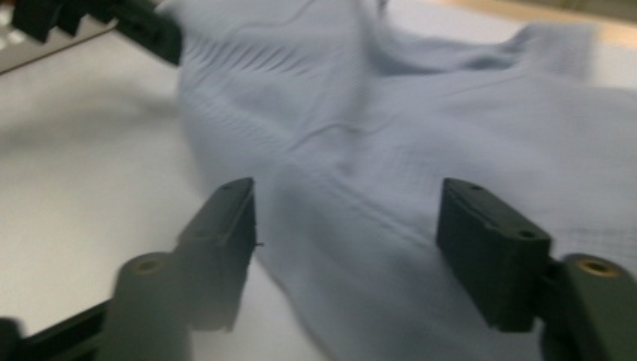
* **point (83, 248) distance to camera (centimetres):** 16.8
* **depth at point (102, 158) (centimetres):** 21.1
* **point (449, 20) depth (centimetres):** 31.1
* **range to point (458, 330) (centimetres):** 8.4
* **foreground pick, point (220, 196) vs point (45, 196):** point (220, 196)
* **depth at point (561, 44) (centimetres):** 22.3
